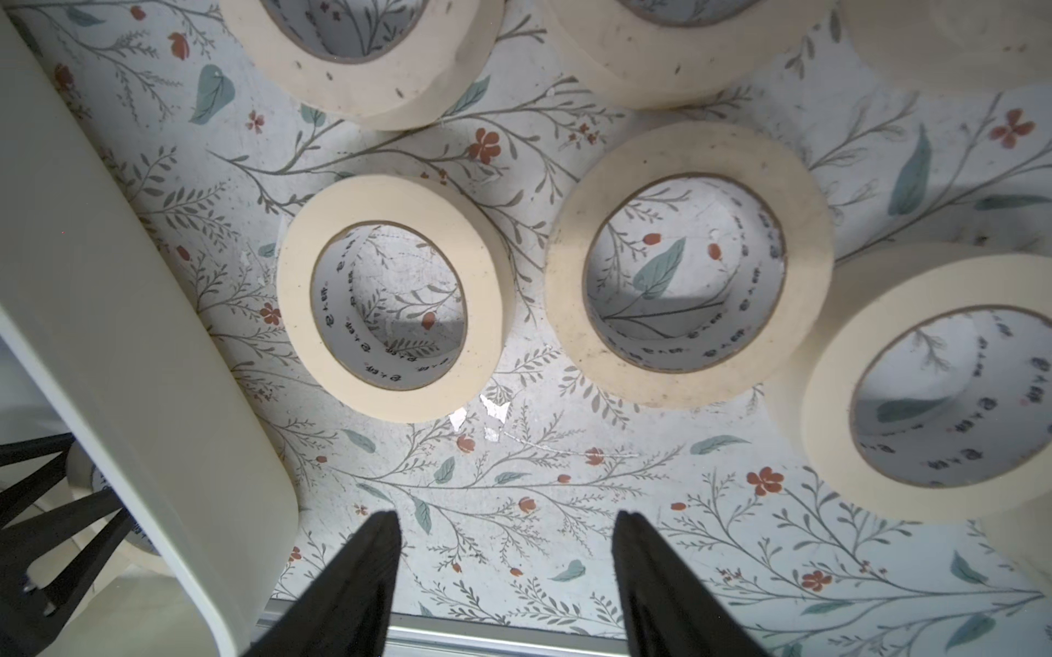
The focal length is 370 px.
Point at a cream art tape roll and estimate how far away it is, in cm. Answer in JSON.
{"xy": [681, 309], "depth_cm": 19.6}
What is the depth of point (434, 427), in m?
0.238
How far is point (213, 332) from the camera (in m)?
0.240
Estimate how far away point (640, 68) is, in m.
0.136
